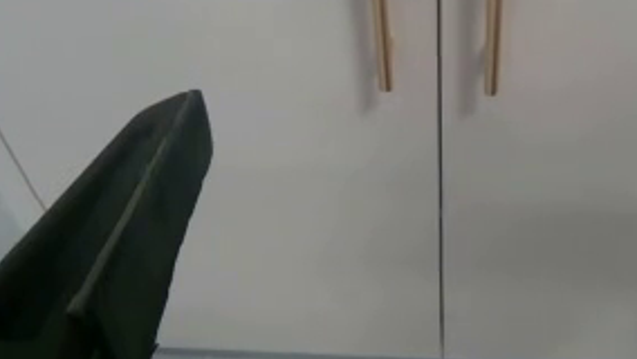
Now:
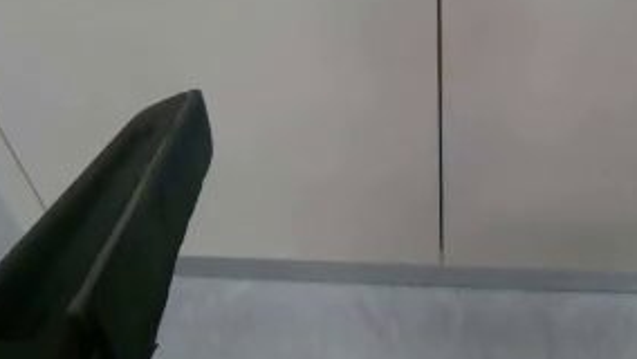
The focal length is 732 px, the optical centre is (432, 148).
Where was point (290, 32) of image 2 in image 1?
[318, 197]
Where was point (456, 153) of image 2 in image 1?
[454, 280]
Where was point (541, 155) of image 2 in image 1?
[525, 282]
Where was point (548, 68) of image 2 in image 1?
[530, 224]
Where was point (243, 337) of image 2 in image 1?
out of view
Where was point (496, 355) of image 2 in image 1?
out of view
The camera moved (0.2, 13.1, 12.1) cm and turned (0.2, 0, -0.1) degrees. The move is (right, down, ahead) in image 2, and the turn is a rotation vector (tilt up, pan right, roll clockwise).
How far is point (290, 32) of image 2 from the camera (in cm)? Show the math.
In image 1: (318, 197)
Lens distortion: small
Corrected for the turn = (318, 197) rotated by (-0.2, 0, 0.1) degrees = (318, 199)
Disparity in y = 199 - 32 = 167 px
Pixels from centre = 199 - 148 = 51 px
Depth = (focal length * move down - pixels from centre * move ahead) / disparity = (732 * 13.1 - 51 * 12.1) / 167 = (9589.2 - 617.1) / 167 = 8972.1 / 167 = 53.7 cm
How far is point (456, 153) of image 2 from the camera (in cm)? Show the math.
In image 1: (454, 280)
Lens distortion: small
Corrected for the turn = (454, 280) rotated by (-0.2, 0, 0.1) degrees = (454, 283)
Disparity in y = 283 - 153 = 130 px
Pixels from centre = 283 - 148 = 135 px
Depth = (focal length * move down - pixels from centre * move ahead) / disparity = (732 * 13.1 - 135 * 12.1) / 130 = (9589.2 - 1633.5) / 130 = 7955.7 / 130 = 61.2 cm
